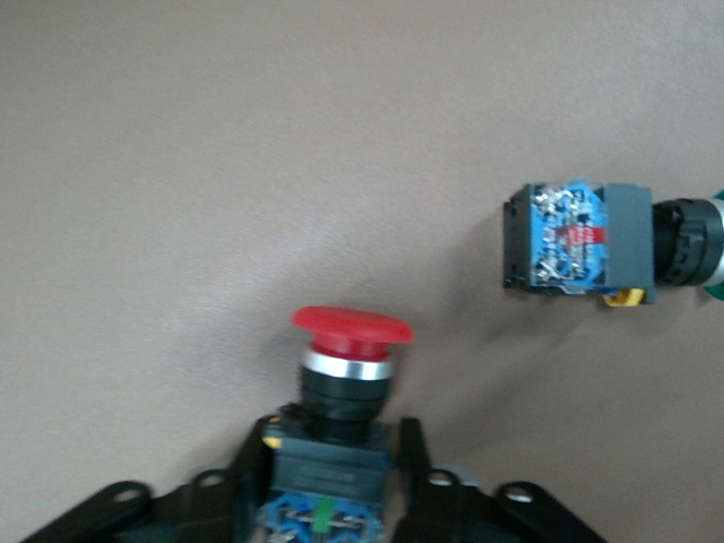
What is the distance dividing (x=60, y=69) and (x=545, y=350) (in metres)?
0.210

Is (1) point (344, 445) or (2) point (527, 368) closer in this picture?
(1) point (344, 445)

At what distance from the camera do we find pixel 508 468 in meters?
0.158

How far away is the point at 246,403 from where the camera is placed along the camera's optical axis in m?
0.158

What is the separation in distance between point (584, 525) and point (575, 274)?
0.231ft

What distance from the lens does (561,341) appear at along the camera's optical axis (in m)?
0.162

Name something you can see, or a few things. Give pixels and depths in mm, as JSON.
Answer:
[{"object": "red button", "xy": [352, 338], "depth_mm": 133}]

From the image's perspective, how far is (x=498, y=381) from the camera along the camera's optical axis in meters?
0.160

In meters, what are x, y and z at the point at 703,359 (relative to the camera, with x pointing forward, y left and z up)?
(0.163, -0.126, -0.031)

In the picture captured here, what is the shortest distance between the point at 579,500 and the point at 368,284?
4.33 inches

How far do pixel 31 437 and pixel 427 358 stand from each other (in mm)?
145

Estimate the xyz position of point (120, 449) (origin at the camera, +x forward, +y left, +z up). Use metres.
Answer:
(0.156, 0.088, -0.062)

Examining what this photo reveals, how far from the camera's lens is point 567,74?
169mm

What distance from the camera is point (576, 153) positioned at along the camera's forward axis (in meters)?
0.167

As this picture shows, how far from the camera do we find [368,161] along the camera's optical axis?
0.164 metres

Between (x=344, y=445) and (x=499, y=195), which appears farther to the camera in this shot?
(x=499, y=195)

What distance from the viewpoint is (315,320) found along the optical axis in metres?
0.134

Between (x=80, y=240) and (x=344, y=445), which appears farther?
(x=80, y=240)
